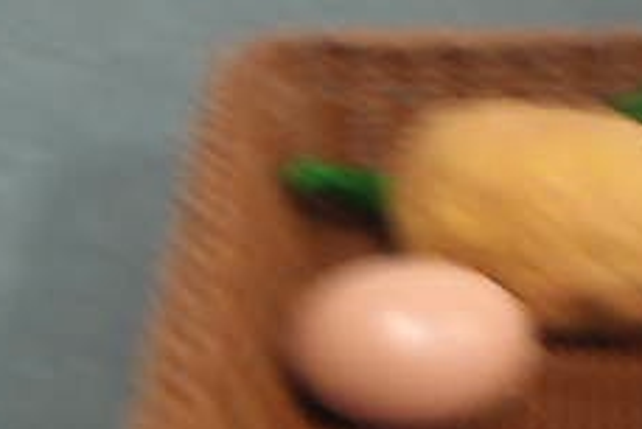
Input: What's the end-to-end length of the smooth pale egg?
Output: 6.3 centimeters
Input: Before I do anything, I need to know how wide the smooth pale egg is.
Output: 4.3 centimeters
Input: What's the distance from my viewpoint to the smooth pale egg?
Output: 30.9 centimeters
